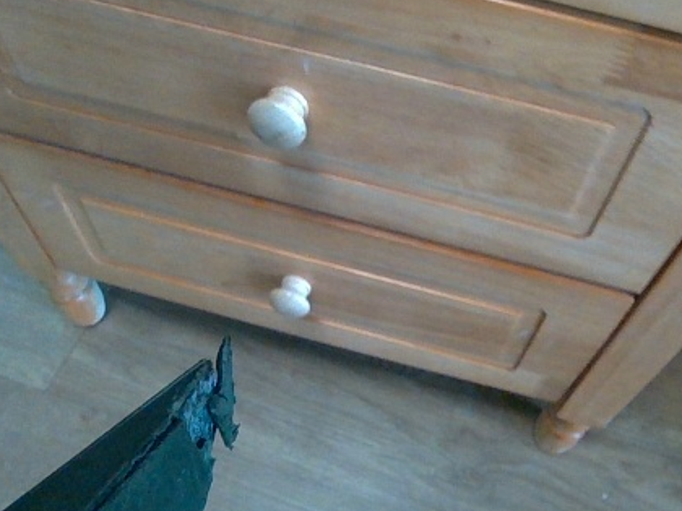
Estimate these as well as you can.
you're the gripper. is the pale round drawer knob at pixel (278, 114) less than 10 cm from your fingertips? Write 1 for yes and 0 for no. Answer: 0
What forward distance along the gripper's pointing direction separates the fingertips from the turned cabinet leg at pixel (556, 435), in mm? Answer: Roughly 280 mm.
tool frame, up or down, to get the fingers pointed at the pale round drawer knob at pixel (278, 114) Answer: Down.
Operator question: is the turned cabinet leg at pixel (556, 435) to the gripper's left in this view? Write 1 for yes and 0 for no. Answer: 0
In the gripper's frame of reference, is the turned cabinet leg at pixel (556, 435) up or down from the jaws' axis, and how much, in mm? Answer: 320 mm down.
